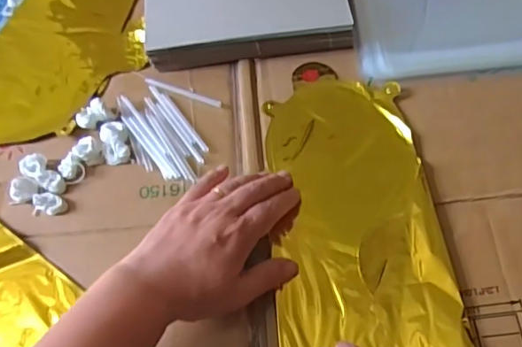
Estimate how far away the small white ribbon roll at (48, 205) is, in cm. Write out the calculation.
Edges: (31, 200), (68, 208)
Real span ≈ 3.1 cm
Span in the image = √((68 - 31)² + (208 - 200)²) = 38 px
Focal length ≈ 520 px
Depth = focal length × real span / span in the image = 520 × 3.1 / 38 = 42.4 cm
